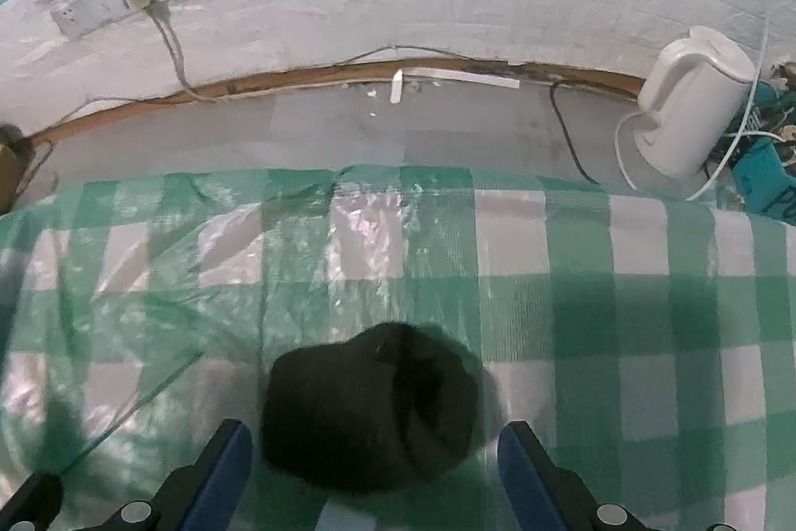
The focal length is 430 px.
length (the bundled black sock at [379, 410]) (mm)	73
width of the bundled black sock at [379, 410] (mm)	46
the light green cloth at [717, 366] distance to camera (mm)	146
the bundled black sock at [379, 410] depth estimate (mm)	111
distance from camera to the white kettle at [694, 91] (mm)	411
